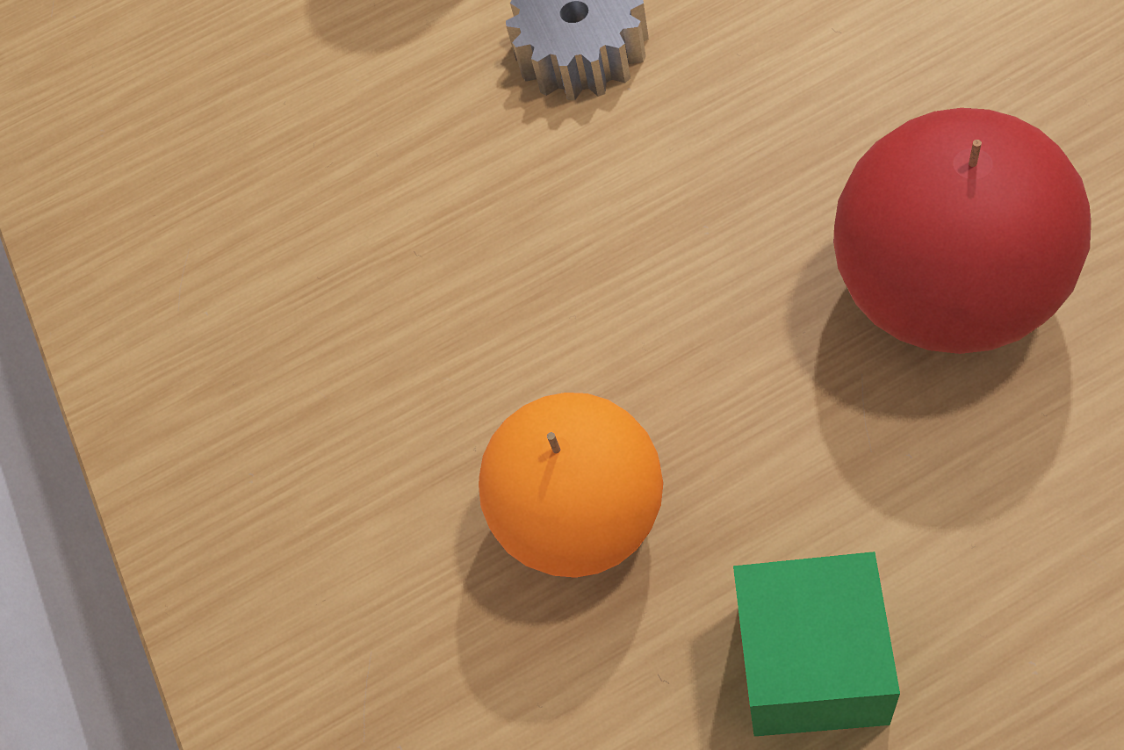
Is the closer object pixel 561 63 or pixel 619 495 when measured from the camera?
pixel 619 495

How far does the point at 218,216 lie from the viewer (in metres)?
0.515

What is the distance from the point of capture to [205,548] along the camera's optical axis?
445mm

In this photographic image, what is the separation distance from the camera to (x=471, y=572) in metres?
0.424

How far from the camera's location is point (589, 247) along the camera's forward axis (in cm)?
47.8

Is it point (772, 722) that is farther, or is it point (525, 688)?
point (525, 688)

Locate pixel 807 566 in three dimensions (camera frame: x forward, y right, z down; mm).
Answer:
(363, 72, 56)

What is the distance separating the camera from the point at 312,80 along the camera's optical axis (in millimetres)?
542

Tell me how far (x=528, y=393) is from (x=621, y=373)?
0.035 m

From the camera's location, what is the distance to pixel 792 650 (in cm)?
35.2

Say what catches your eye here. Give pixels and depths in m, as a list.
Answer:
- gear (577, 42): 0.499 m

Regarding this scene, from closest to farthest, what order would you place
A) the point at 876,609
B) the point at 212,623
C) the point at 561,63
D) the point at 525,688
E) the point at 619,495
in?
the point at 876,609 → the point at 619,495 → the point at 525,688 → the point at 212,623 → the point at 561,63

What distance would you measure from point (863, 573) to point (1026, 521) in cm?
7.6

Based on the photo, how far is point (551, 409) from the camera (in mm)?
389

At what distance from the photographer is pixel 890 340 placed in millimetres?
438

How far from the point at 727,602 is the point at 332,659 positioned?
0.441 feet

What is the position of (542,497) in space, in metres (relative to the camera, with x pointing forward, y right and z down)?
(0.375, -0.006, 0.037)

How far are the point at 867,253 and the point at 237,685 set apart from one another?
0.832 feet
